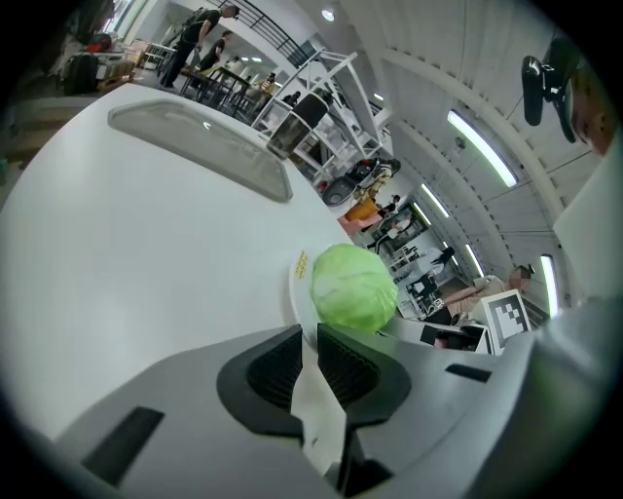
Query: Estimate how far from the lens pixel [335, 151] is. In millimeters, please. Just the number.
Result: 2068
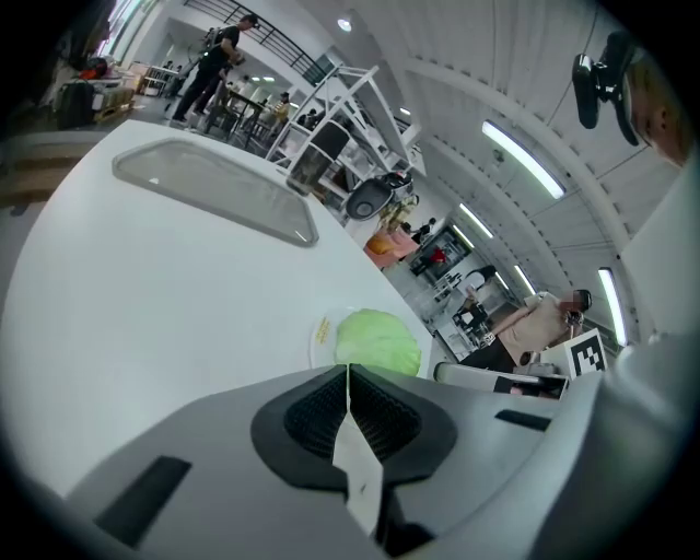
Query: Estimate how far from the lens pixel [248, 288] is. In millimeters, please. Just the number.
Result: 149
